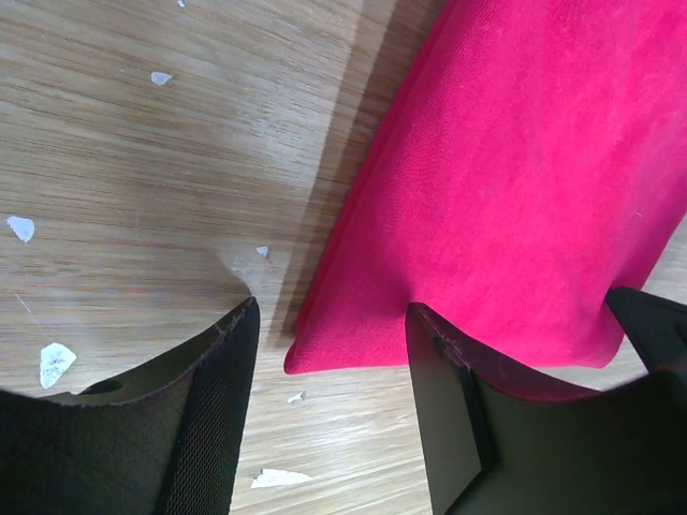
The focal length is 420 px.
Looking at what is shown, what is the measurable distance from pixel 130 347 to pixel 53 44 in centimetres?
8.7

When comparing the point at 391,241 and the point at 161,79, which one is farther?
the point at 391,241

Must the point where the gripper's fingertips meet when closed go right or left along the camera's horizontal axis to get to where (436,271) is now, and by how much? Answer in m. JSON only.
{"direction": "right", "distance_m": 0.038}

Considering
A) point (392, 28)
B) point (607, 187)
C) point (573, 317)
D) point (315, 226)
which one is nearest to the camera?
point (392, 28)

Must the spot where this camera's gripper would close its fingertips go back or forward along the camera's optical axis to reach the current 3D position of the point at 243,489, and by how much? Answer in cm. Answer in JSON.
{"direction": "forward", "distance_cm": 4.8}

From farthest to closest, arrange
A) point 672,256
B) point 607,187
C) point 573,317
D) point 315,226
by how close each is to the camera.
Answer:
point 672,256 > point 573,317 > point 607,187 > point 315,226

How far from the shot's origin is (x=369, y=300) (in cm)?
15.1

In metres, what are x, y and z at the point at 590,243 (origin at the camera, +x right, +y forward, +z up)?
(0.120, 0.204, 0.008)

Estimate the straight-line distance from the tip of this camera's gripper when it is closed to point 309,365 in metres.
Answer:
0.024

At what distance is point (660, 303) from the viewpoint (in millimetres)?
226

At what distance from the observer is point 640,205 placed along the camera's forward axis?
8.25 inches

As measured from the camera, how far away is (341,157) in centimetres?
14.1

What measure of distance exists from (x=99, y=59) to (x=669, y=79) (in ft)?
0.676

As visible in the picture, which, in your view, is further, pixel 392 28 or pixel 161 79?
pixel 392 28

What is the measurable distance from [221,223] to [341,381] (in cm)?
10.0

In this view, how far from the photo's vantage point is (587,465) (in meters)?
0.050

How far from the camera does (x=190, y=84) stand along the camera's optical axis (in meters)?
0.109

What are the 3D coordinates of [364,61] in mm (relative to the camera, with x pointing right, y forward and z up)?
(6, 129, 61)

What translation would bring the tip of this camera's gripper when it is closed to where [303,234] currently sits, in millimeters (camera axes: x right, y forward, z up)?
(-11, -2, 27)

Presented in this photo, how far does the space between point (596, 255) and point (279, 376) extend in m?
0.166

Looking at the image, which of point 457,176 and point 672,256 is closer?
point 457,176

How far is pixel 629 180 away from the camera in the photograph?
193 millimetres

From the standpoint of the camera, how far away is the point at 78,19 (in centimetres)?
9.3

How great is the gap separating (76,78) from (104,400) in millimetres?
76

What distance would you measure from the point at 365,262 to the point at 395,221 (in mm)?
17

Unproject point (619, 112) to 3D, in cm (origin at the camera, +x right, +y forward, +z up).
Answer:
(11.1, 16.8, 6.0)

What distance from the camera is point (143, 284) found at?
0.128 m
